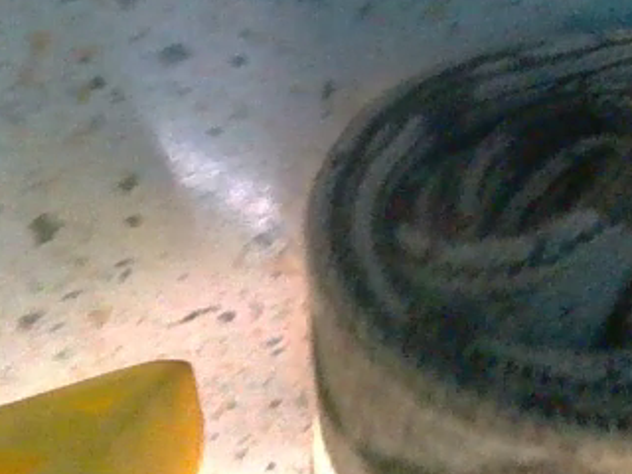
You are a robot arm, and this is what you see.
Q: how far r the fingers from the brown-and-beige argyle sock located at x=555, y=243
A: approx. 3.1 cm
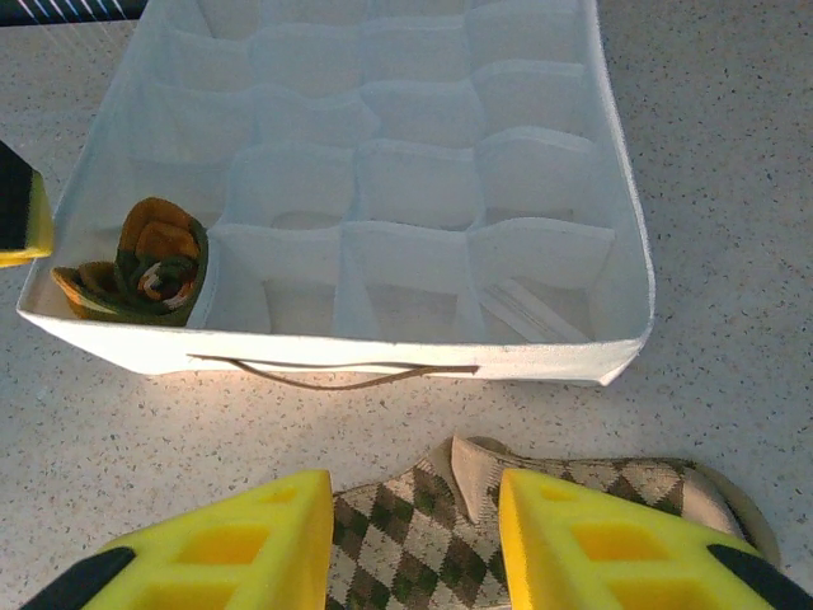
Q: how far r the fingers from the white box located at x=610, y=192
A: approx. 23.5 cm
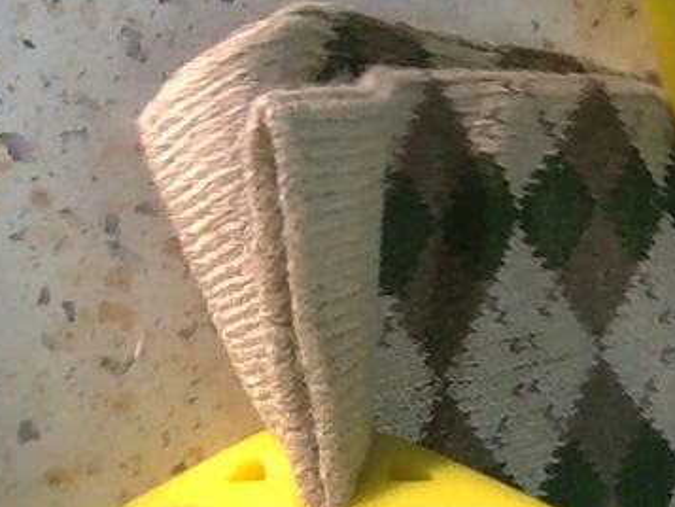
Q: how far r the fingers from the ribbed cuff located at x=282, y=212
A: approx. 4.1 cm
